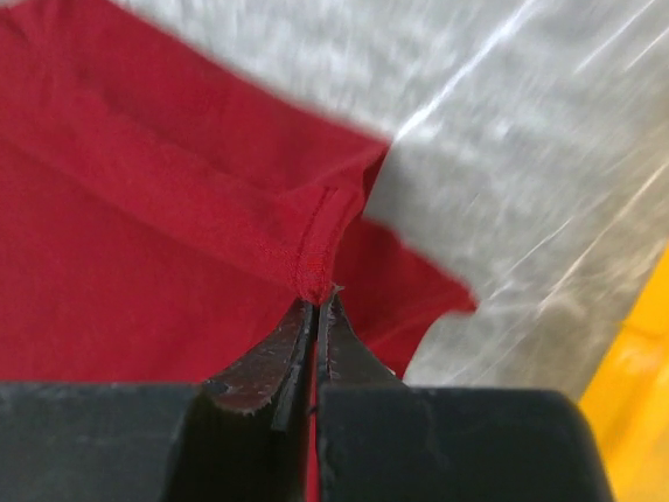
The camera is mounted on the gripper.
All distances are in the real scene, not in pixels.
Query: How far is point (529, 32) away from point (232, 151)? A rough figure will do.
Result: about 17 centimeters
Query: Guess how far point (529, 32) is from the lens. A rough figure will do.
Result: about 24 centimeters
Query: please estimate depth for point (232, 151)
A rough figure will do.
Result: about 24 centimeters
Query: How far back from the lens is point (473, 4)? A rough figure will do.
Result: about 24 centimeters
